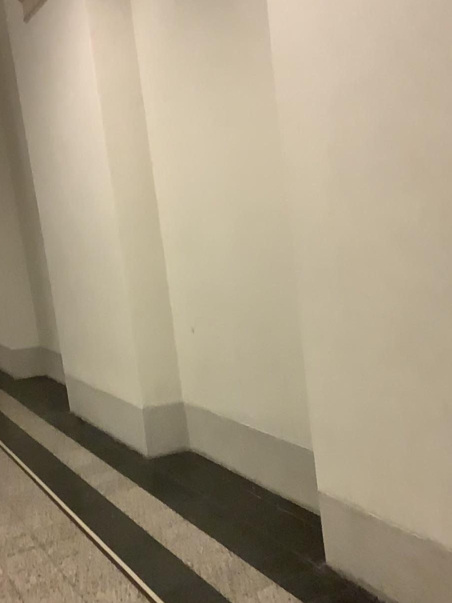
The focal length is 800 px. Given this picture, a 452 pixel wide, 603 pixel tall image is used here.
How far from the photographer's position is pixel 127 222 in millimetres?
4601

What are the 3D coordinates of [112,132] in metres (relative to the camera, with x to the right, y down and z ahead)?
(-0.64, -0.95, 4.55)

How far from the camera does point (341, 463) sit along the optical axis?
288 centimetres

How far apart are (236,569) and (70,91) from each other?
2965 mm

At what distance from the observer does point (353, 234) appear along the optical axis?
2.61 metres

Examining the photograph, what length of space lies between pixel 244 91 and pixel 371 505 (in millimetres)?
1851

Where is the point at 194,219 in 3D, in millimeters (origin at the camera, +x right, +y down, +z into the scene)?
(-162, -428, 4207)

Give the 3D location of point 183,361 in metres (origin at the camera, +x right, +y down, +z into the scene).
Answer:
(-0.24, 0.35, 4.62)

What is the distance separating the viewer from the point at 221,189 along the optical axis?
3.89m

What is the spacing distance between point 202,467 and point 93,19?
2.53m

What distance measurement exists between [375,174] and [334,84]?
13.1 inches

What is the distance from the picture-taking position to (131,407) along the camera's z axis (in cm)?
474

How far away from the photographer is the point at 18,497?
4235 mm

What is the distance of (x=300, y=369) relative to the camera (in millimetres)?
3442

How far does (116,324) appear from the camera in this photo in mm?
4747

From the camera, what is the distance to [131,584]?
306 centimetres
